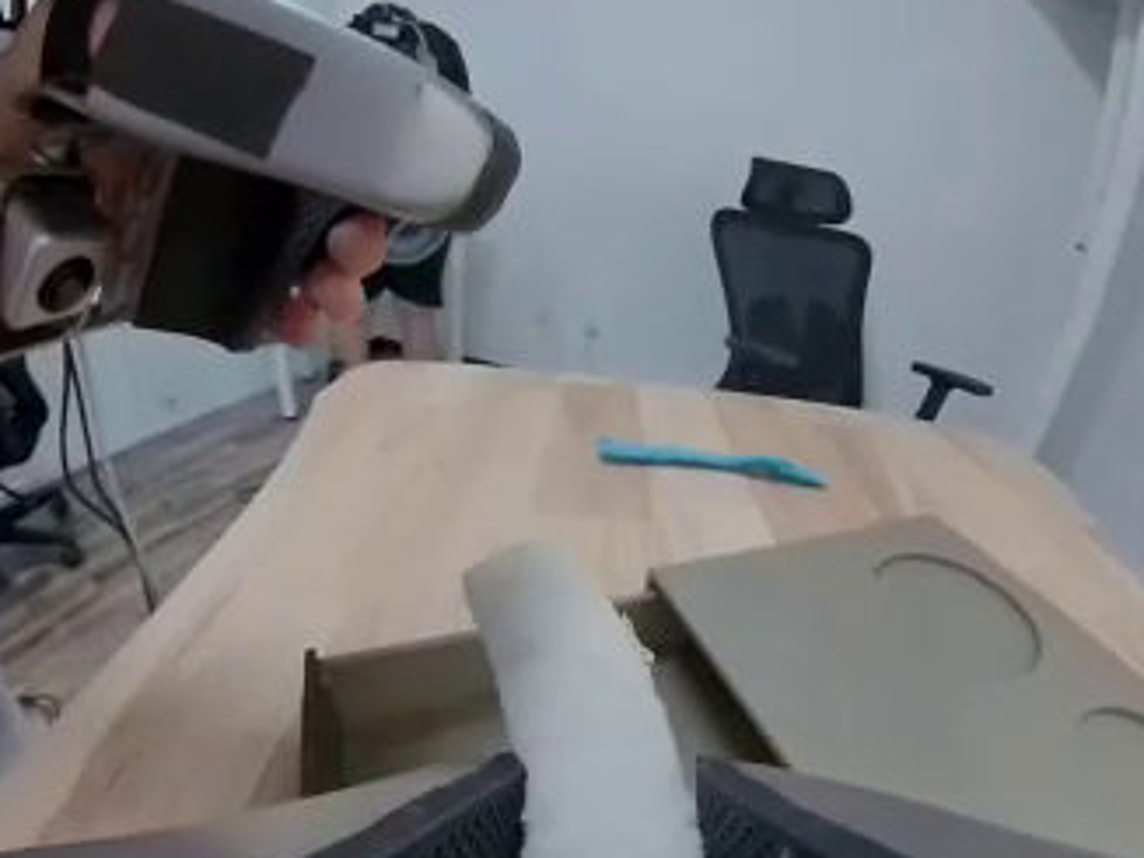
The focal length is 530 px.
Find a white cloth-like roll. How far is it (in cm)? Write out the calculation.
Position in the image: (568, 705)
Endpoints: (514, 753), (669, 725)
Apparent size = √((669 − 514)² + (753 − 725)²) = 158 px
True size ≈ 3.3 cm
Depth = focal length × true size / apparent size = 530 × 3.3 / 158 = 11.1 cm
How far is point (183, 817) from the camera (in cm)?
13.6
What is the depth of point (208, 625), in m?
0.210
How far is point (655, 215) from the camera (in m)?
1.892
